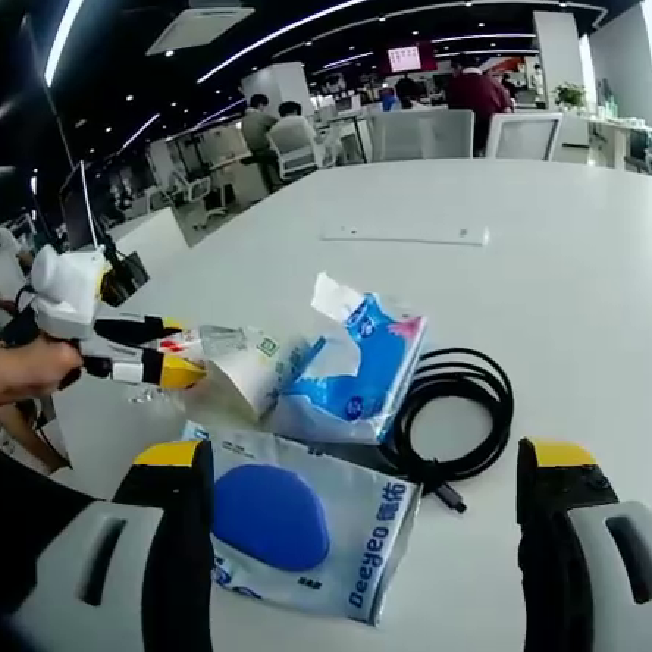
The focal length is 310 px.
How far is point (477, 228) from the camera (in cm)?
48.7
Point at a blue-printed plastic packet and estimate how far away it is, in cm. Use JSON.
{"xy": [347, 394], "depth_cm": 21.6}
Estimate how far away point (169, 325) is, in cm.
31.3
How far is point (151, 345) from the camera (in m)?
0.282
